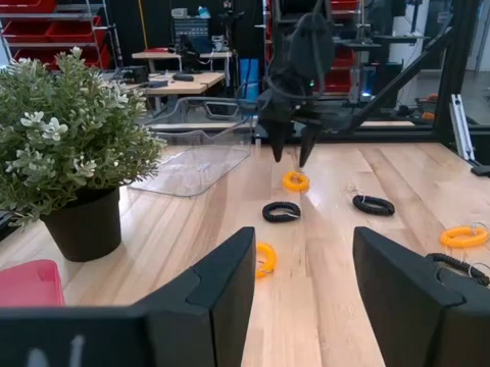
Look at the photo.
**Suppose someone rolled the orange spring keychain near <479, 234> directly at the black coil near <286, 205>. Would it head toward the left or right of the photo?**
left

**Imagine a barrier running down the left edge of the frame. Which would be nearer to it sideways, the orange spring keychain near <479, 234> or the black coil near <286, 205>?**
the black coil

